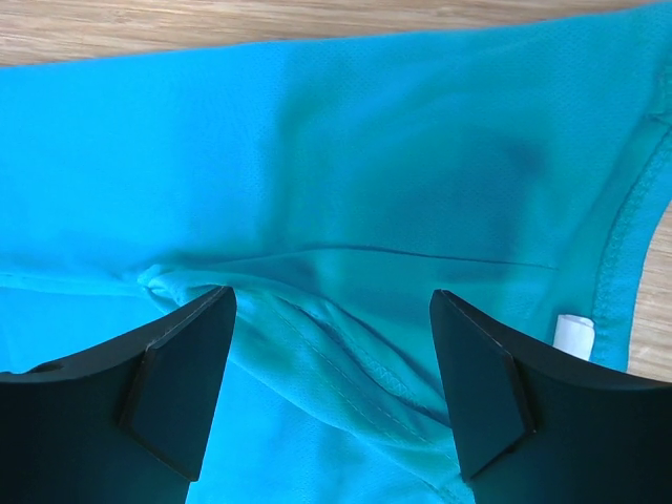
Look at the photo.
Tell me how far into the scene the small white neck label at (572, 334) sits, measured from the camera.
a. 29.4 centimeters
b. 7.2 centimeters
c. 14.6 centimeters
c. 14.6 centimeters
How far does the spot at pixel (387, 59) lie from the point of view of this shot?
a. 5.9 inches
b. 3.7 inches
a. 5.9 inches
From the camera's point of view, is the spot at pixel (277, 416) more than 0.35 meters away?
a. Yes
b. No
b. No
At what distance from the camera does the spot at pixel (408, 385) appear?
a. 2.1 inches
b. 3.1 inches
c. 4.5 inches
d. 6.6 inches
d. 6.6 inches
